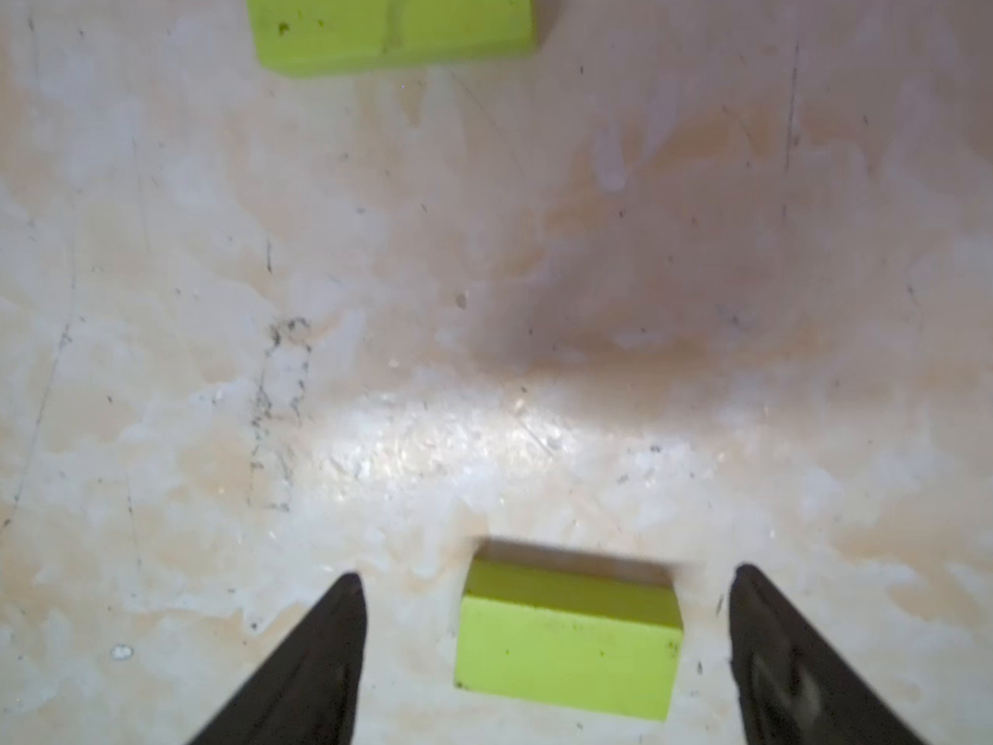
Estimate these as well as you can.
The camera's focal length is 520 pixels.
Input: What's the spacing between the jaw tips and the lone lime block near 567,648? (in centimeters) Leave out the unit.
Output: 5.5
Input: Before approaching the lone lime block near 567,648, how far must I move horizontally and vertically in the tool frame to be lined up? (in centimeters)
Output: right by 0.7; down by 4.9
